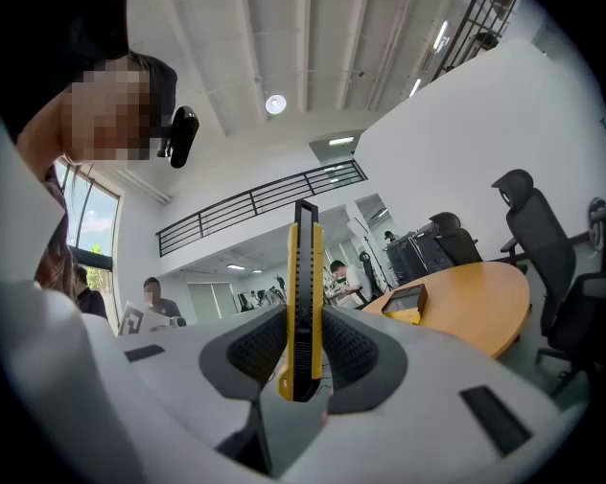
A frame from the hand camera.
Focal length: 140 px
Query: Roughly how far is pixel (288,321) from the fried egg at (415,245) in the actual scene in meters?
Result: not in frame
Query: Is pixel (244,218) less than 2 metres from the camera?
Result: nope
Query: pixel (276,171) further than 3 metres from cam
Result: yep
